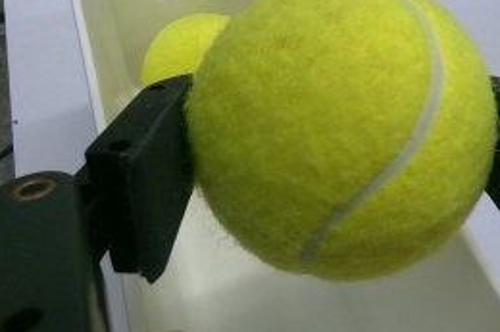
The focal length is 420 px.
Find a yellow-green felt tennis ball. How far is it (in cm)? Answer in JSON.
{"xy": [181, 43], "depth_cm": 19.9}
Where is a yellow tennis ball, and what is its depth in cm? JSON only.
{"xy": [341, 108], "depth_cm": 7.5}
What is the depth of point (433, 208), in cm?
7.8
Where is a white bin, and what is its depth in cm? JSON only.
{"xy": [427, 317], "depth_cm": 15.0}
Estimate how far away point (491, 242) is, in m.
0.219
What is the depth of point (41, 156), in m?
0.228
